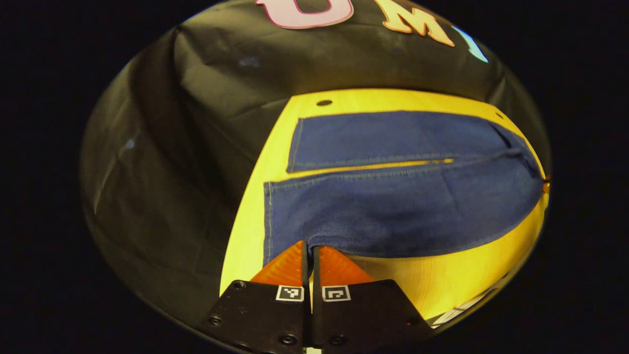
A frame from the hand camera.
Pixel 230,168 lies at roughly 66 centimeters from the camera.
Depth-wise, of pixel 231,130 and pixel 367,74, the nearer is pixel 367,74.
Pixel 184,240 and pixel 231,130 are 52 centimeters apart.
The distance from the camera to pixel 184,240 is 34 centimeters.
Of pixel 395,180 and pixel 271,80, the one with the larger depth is pixel 271,80.
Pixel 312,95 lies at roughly 50 centimeters from the camera.
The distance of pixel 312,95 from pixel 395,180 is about 45 centimeters.
